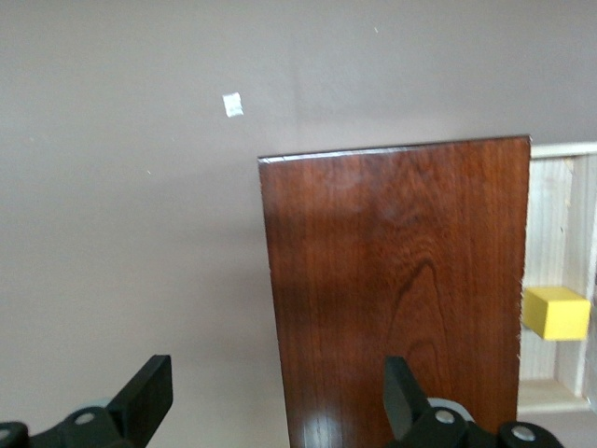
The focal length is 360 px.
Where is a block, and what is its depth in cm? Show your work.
Pixel: (556, 313)
Opposite edges: (556, 286), (556, 341)
Span in pixels = 341 − 286 = 55 px
True span ≈ 6.7 cm
Distance = focal length × true span ÷ span in pixels = 360 × 6.7 ÷ 55 = 43.9 cm
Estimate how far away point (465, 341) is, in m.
0.378
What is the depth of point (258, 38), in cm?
50.6
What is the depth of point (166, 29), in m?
0.505
